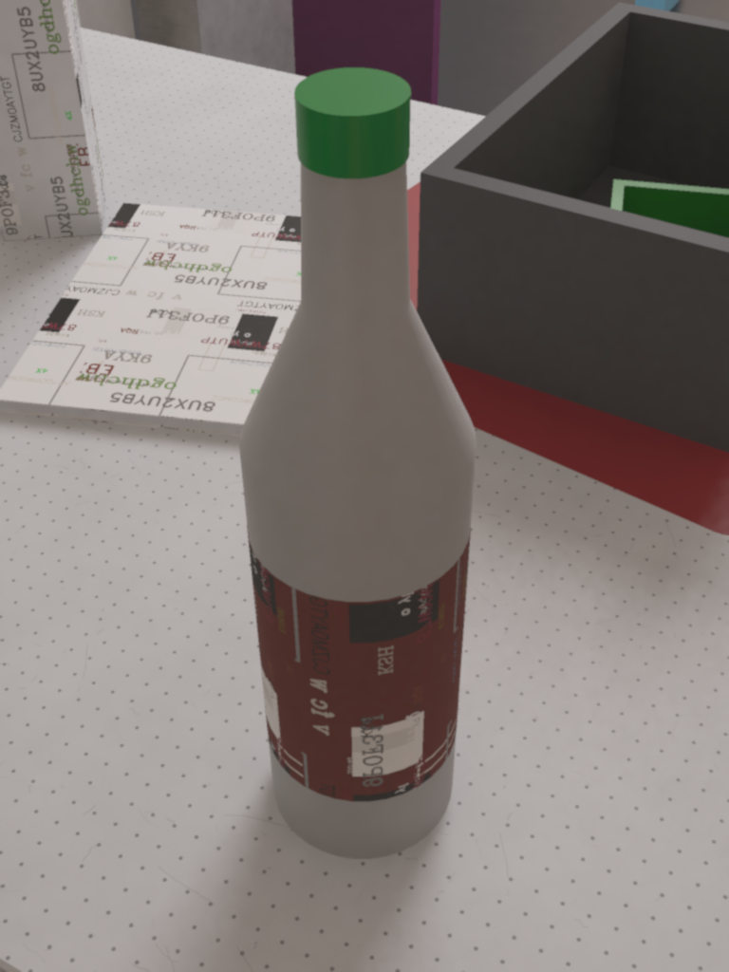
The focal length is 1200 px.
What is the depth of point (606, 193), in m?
0.886
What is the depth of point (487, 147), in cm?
69.8
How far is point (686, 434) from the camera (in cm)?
67.3
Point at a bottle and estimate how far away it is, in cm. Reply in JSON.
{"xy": [358, 499], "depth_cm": 35.3}
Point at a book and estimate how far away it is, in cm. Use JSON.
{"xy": [166, 322], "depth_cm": 75.1}
